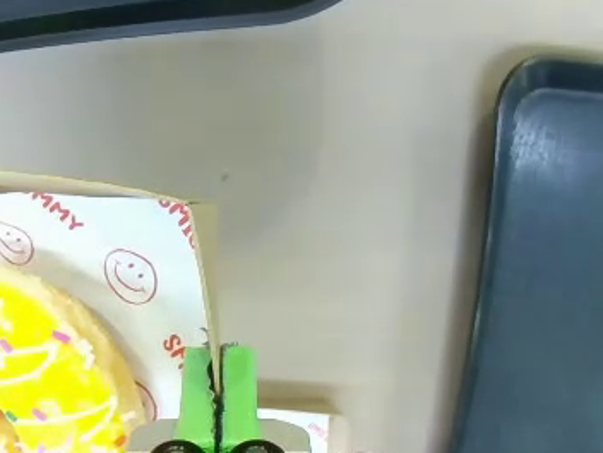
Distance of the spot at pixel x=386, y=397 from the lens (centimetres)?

approx. 40.0cm

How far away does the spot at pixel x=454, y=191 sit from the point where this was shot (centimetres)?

approx. 35.9cm

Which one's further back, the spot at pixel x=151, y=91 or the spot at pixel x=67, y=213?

the spot at pixel x=151, y=91

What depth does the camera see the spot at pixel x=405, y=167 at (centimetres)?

approx. 35.5cm

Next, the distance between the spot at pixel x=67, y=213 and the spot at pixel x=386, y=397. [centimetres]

approx. 30.2cm

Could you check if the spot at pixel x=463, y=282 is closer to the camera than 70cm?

yes

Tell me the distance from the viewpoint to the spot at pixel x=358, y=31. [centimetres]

approx. 33.3cm

